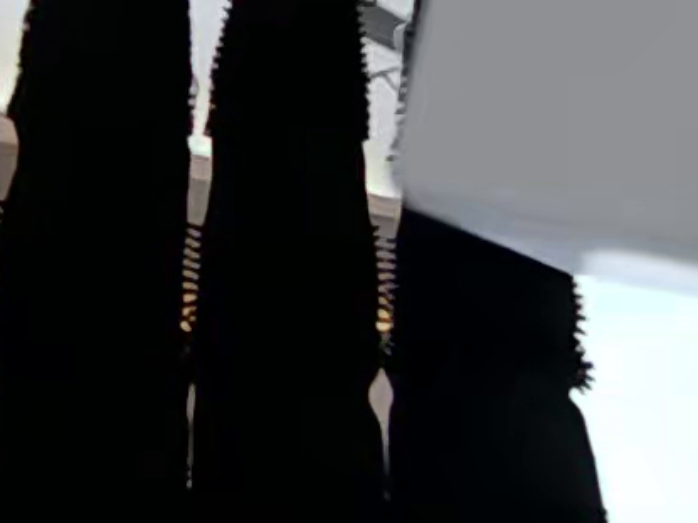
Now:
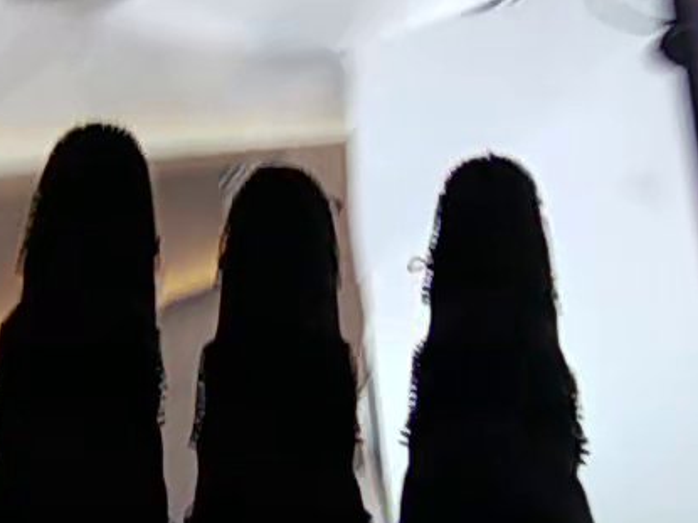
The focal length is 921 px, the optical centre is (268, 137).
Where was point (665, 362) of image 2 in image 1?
out of view
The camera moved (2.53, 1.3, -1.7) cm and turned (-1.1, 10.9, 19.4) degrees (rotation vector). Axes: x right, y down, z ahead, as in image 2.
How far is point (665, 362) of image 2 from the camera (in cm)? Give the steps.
Match in image 1: out of view, so can't triangulate
Depth by eye: about 140.8 cm
